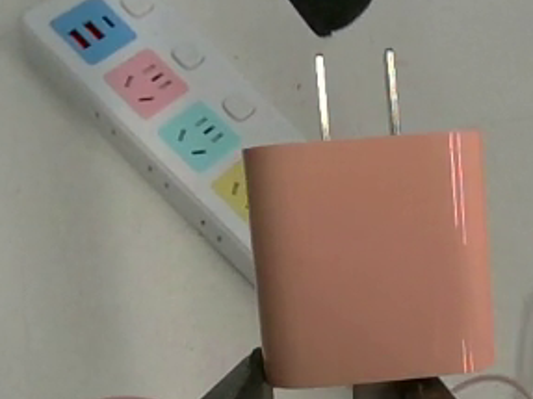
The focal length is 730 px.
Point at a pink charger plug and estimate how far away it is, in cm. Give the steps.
Pixel: (368, 257)
Edges: (261, 318), (490, 299)
Apparent span = √((490 − 261)² + (318 − 299)²) = 230 px
Actual span ≈ 3.9 cm
Depth = focal length × actual span / apparent span = 730 × 3.9 / 230 = 12.4 cm
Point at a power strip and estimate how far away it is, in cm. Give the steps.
Pixel: (155, 99)
Edges: (128, 159), (228, 59)
Apparent span = √((228 − 128)² + (159 − 59)²) = 141 px
Actual span ≈ 8.3 cm
Depth = focal length × actual span / apparent span = 730 × 8.3 / 141 = 43.0 cm
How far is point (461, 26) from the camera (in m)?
0.534
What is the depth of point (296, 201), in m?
0.120
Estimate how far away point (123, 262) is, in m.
0.400
